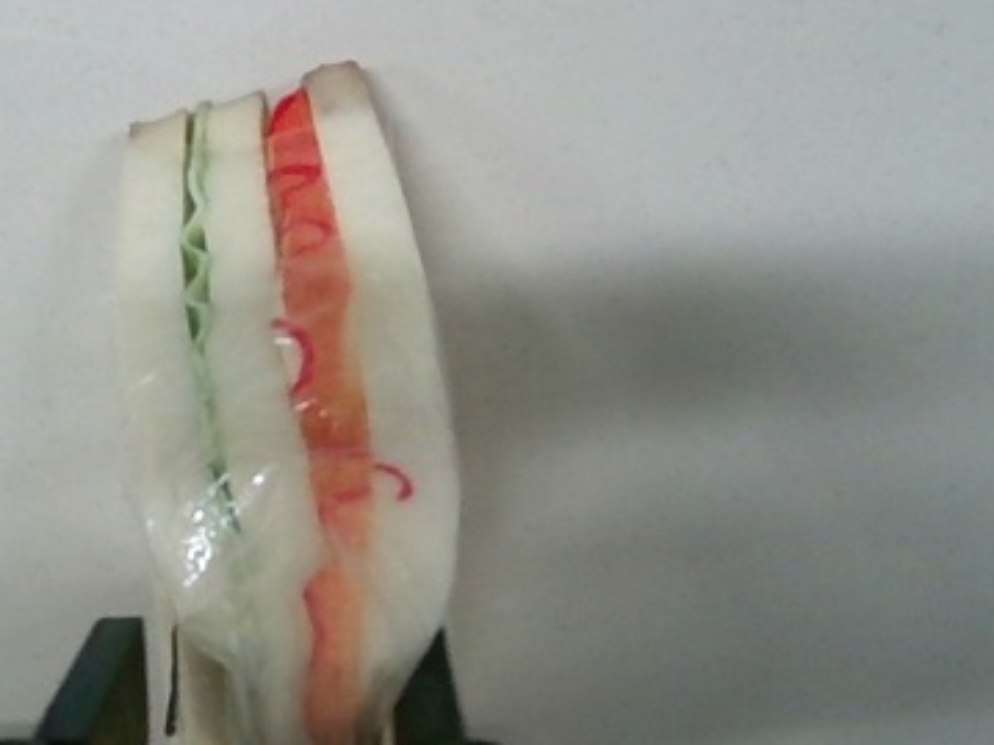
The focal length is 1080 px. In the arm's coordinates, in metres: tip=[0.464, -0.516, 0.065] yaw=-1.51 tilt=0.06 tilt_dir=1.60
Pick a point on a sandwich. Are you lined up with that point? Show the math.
Sandwich: pixel (292, 402)
Going straight down, the gripper lands at: (273, 674)
Gap right in the image ~ 0.004 m
Gap up in the image ~ 0.043 m
Image right, in the arm's axes = (cos(yaw), sin(yaw)) = (cos(-1.51), sin(-1.51)) = (0.061, -0.998)
Image up, in the arm's axes = (-sin(yaw), cos(yaw)) = (0.998, 0.061)
Move = gap right * image right + gap up * image up = 0.004 * (0.061, -0.998) + 0.043 * (0.998, 0.061) = (0.043, -0.001) m
Goal = tip + move = (0.464, -0.516) + (0.043, -0.001) = (0.507, -0.517) m
Length of the move = sqrt(0.043**2 + (-0.001)**2) = 0.043 m
Lined up (within 0.02 m)? 0.043 >= 0.02, so no
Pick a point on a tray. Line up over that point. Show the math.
Tray: pixel (843, 67)
Going straight down, the gripper lands at: (273, 674)
Gap right in the image ~ 0.102 m
Gap up in the image ~ 0.093 m
Image right, in the arm's axes = (cos(yaw), sin(yaw)) = (cos(-1.51), sin(-1.51)) = (0.061, -0.998)
Image up, in the arm's axes = (-sin(yaw), cos(yaw)) = (0.998, 0.061)
Move = gap right * image right + gap up * image up = 0.102 * (0.061, -0.998) + 0.093 * (0.998, 0.061) = (0.099, -0.096) m
Goal = tip + move = (0.464, -0.516) + (0.099, -0.096) = (0.563, -0.612) m
Length of the move = sqrt(0.099**2 + (-0.096)**2) = 0.138 m
Lined up before moving (within 0.02 m)? 0.138 >= 0.02, so no
